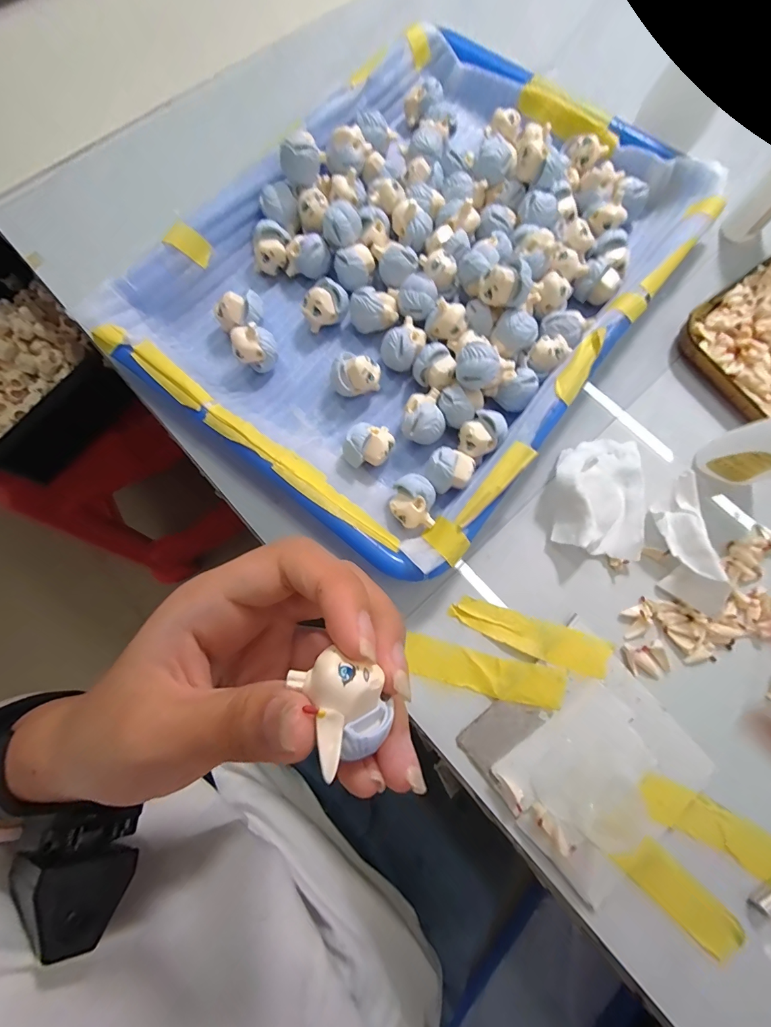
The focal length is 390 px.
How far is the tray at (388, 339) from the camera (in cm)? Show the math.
Edges: (548, 81), (252, 466)
Real span ≈ 30.0 cm
Apparent span = √((548 − 252)² + (466 − 81)²) = 486 px
Depth = focal length × real span / apparent span = 390 × 30.0 / 486 = 24.1 cm
